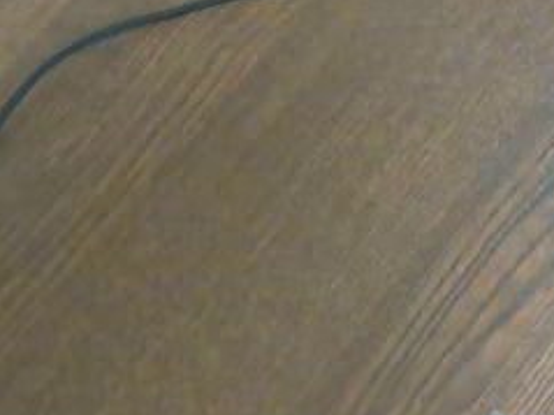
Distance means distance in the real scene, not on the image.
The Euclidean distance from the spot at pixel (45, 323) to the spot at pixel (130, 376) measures 0.048 metres.
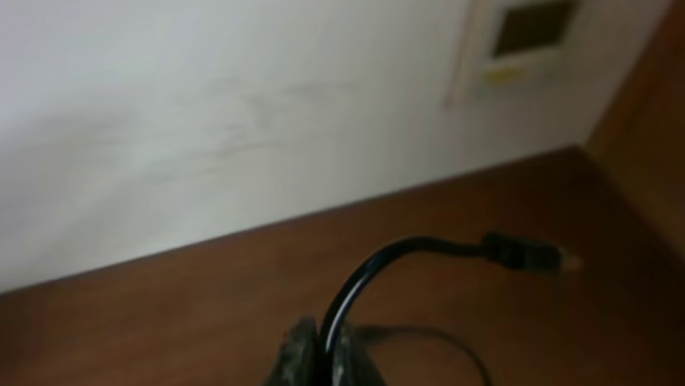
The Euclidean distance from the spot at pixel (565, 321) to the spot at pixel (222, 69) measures 0.416 metres.
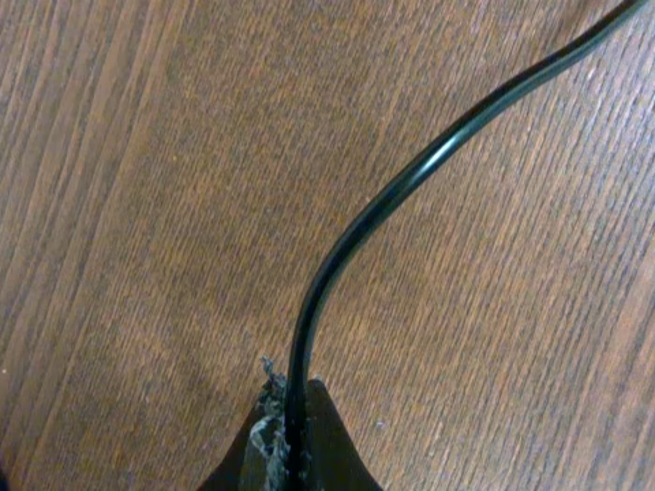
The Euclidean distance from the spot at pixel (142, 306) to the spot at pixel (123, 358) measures 0.017 metres.
